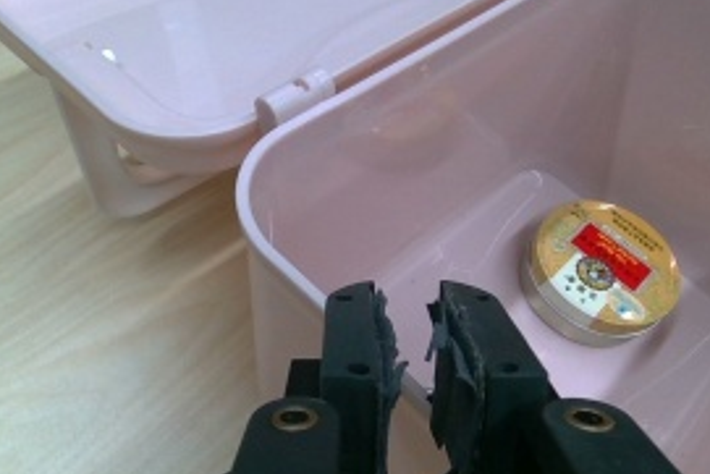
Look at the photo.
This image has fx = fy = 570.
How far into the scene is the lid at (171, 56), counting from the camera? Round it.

8 in

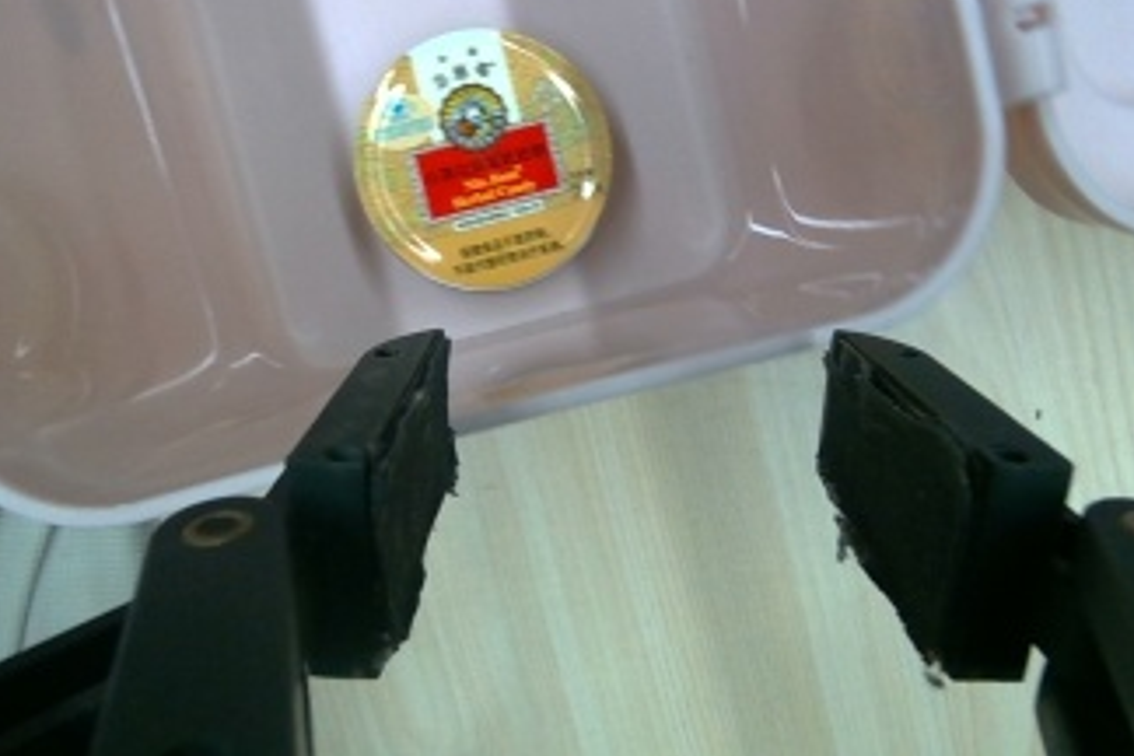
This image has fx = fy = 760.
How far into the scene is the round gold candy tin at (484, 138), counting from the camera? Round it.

8 in

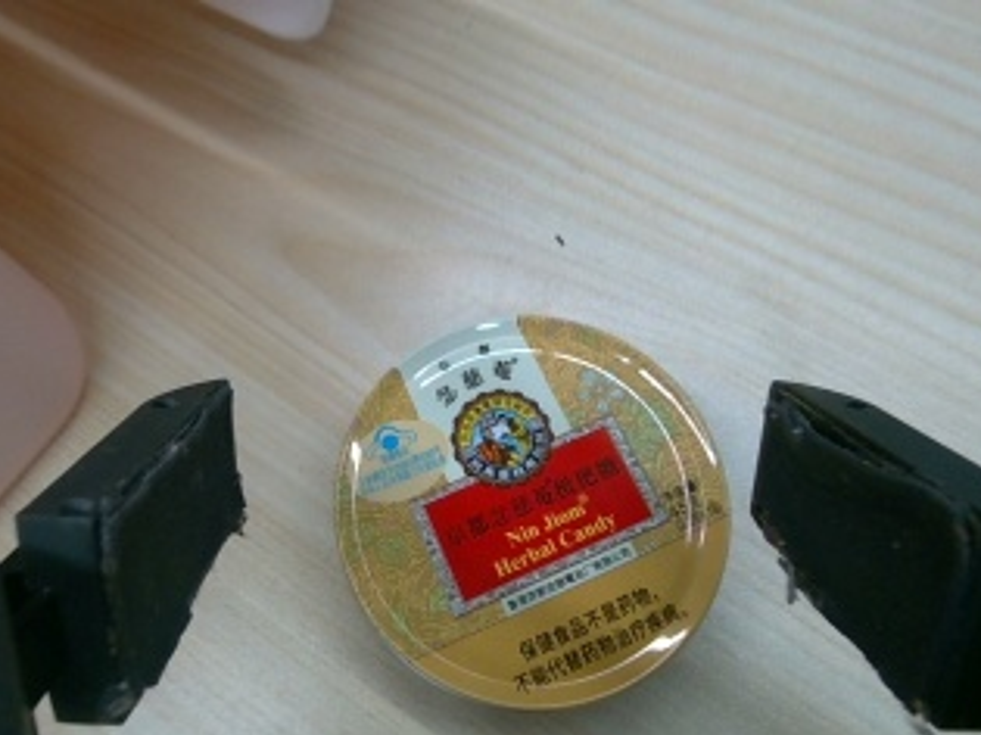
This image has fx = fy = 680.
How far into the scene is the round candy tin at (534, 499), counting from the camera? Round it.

5 in

